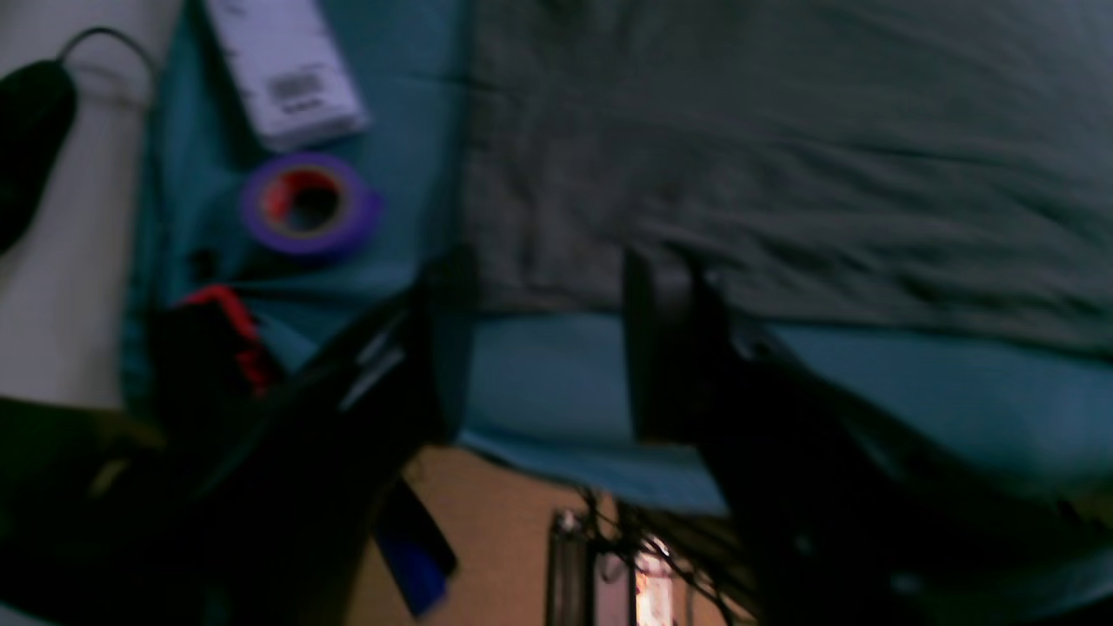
From the camera's view, does putting your hand on the left side of the black mouse and pushing move the black mouse toward the purple tape roll?
A. no
B. yes
B

Of the black mouse or the purple tape roll, which one would someone be wrong to call the one on the left in this photo?
A. the black mouse
B. the purple tape roll
B

